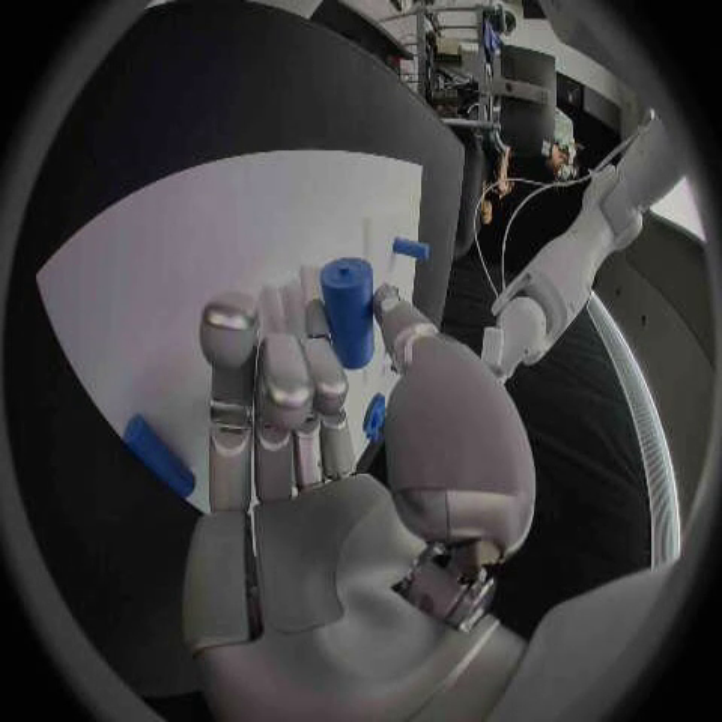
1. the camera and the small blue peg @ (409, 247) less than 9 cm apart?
no
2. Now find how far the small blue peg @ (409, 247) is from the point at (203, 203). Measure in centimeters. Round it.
20 cm
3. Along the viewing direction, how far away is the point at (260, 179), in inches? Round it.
4 in
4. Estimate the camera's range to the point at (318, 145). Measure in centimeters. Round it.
11 cm
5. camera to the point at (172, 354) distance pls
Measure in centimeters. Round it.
8 cm
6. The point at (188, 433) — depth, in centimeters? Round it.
10 cm
